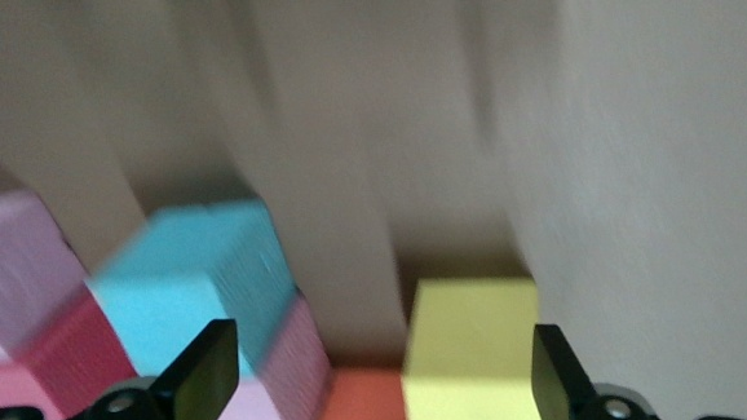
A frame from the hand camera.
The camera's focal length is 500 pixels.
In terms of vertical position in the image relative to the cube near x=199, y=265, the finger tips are further down.
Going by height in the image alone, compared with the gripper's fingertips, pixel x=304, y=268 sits higher.
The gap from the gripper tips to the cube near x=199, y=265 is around 10.0 cm.
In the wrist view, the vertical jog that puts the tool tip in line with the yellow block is 2.8 cm down.
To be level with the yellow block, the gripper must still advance 3.5 cm.
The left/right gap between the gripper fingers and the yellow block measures 3.0 cm to the right.
